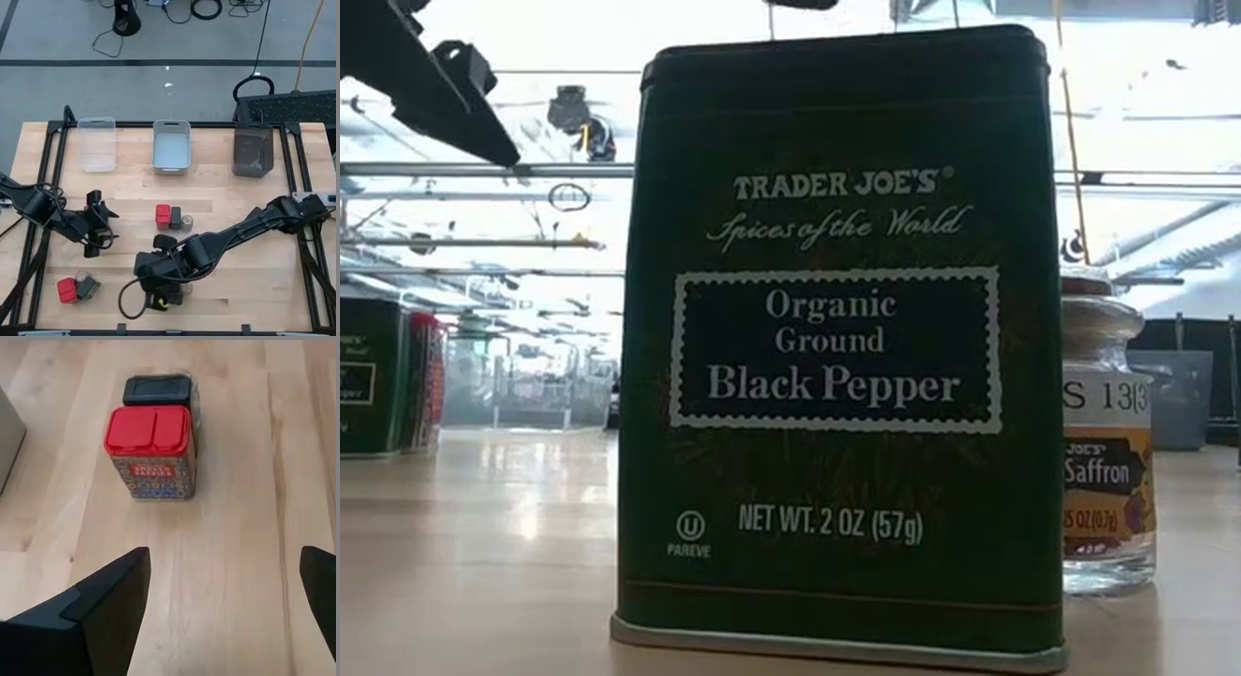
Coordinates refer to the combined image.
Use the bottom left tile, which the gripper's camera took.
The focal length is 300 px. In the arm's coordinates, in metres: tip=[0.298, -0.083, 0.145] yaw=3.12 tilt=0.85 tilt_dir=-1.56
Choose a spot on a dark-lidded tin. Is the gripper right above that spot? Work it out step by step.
Dark-lidded tin: at (161, 388)
Spot straight below the gripper: (216, 624)
Error right in the image ≈ -0.040 m
Error up in the image ≈ 0.174 m
Image right, in the arm's axes = (cos(yaw), sin(yaw)) = (cos(3.12), sin(3.12)) = (-1.000, 0.022)
Image up, in the arm's axes = (-sin(yaw), cos(yaw)) = (-0.022, -1.000)
Move = error right × image right + error up × image up = -0.040 × (-1.000, 0.022) + 0.174 × (-0.022, -1.000) = (0.036, -0.175) m
New position = tip + move = (0.298, -0.083) + (0.036, -0.175) = (0.334, -0.258) m
Length of the move = √(0.036² + (-0.175)²) = 0.179 m
Lined up (within 0.02 m)? 0.179 ≥ 0.02, so no
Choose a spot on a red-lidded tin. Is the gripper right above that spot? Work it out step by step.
Red-lidded tin: at (150, 451)
Spot straight below the gripper: (216, 624)
Error right in the image ≈ -0.046 m
Error up in the image ≈ 0.113 m
Image right, in the arm's axes = (cos(yaw), sin(yaw)) = (cos(3.12), sin(3.12)) = (-1.000, 0.022)
Image up, in the arm's axes = (-sin(yaw), cos(yaw)) = (-0.022, -1.000)
Move = error right × image right + error up × image up = -0.046 × (-1.000, 0.022) + 0.113 × (-0.022, -1.000) = (0.044, -0.114) m
New position = tip + move = (0.298, -0.083) + (0.044, -0.114) = (0.342, -0.197) m
Length of the move = √(0.044² + (-0.114)²) = 0.122 m
Lined up (within 0.02 m)? 0.122 ≥ 0.02, so no
